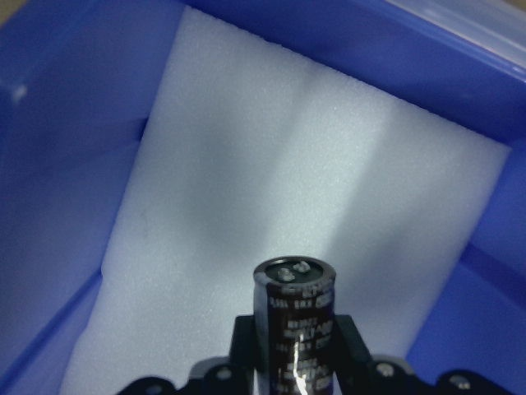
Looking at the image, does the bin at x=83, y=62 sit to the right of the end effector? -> nope
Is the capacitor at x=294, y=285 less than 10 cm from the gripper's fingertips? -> yep
